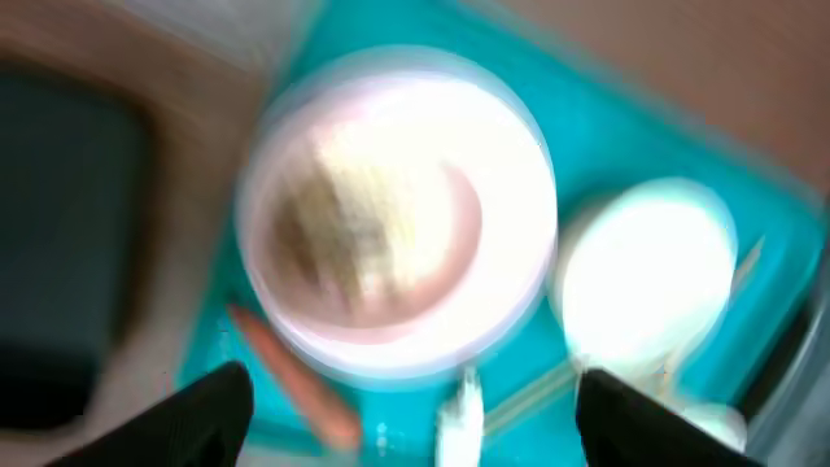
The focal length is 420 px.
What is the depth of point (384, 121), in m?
0.241
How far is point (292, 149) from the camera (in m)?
0.229
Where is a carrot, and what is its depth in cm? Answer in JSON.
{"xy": [292, 388], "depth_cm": 25.8}
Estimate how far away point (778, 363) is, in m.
0.329
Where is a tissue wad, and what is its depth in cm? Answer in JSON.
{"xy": [462, 415], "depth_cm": 28.7}
